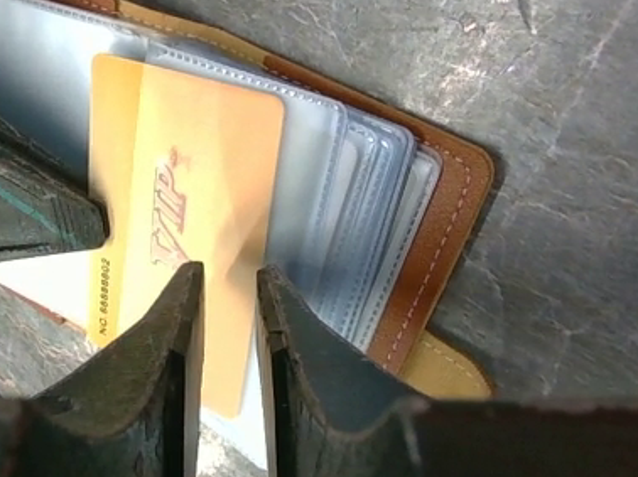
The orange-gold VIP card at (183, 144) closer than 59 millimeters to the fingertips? yes
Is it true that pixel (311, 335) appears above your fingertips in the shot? no
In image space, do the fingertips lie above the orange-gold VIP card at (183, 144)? no
